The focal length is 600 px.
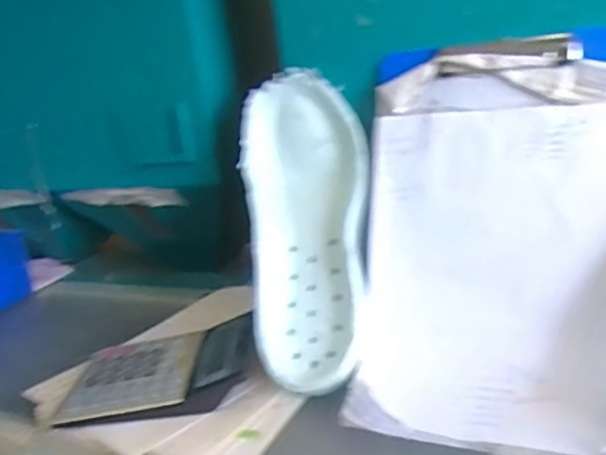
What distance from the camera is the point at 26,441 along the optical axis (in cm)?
55.2

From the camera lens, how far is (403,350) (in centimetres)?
52.3

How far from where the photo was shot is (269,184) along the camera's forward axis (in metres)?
0.620

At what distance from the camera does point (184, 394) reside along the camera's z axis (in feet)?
1.738

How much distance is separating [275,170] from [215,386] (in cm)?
22.9

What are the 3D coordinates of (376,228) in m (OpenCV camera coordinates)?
(0.069, 0.001, 0.560)

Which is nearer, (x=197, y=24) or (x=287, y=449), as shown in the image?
(x=287, y=449)

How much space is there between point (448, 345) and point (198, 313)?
0.360m

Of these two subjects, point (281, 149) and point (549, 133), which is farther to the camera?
point (281, 149)

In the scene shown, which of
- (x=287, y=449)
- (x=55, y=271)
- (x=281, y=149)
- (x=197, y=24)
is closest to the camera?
(x=287, y=449)

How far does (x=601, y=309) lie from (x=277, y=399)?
0.287m

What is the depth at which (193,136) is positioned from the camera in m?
0.757

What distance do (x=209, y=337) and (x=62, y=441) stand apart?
6.66 inches

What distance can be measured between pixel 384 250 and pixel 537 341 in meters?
0.150

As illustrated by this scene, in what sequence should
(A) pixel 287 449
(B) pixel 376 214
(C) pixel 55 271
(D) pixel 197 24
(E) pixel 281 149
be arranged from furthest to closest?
(C) pixel 55 271
(D) pixel 197 24
(E) pixel 281 149
(B) pixel 376 214
(A) pixel 287 449

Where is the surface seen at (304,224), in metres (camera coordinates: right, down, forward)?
(0.001, -0.003, 0.597)

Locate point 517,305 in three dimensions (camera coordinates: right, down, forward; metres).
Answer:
(0.178, 0.064, 0.500)

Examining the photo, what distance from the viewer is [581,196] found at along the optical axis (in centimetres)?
48.9

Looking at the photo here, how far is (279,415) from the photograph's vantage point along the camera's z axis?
1.732ft

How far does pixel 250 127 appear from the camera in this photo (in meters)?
0.642

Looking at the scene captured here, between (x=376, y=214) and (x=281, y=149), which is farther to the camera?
(x=281, y=149)

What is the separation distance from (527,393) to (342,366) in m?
0.151

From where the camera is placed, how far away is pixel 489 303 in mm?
508
